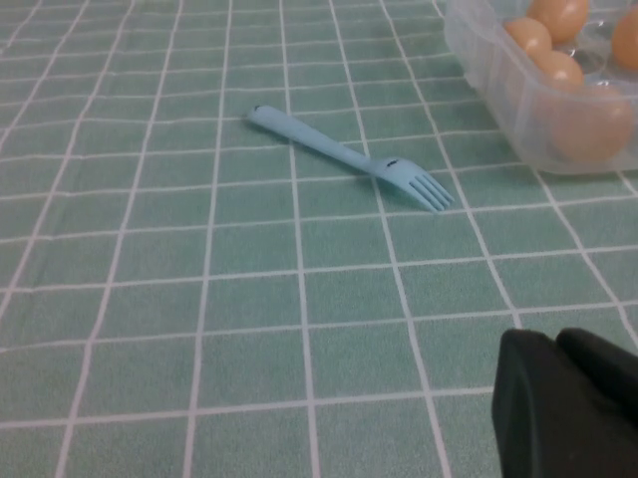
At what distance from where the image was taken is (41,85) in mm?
456

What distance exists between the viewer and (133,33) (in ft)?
1.723

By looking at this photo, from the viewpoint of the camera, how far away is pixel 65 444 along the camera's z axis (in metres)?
0.230

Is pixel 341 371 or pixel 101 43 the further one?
pixel 101 43

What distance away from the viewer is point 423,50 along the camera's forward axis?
0.471 meters

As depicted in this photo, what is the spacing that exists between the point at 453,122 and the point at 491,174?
60 millimetres

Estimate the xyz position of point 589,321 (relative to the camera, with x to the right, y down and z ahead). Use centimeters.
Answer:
(11.6, 3.3, 26.4)

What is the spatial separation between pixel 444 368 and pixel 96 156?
25.3 cm

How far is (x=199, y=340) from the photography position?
264mm

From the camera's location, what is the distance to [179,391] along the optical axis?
0.245 meters

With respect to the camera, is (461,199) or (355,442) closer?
(355,442)

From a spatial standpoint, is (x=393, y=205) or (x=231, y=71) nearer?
(x=393, y=205)

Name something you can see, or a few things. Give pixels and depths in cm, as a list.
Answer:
- blue fork [350, 157]: 35.5 cm

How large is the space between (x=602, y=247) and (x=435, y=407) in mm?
129

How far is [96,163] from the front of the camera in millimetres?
373

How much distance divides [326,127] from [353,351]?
18.3 centimetres

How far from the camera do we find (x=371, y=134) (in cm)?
38.3

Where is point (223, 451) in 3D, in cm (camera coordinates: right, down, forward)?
(-3.6, 7.6, 22.4)
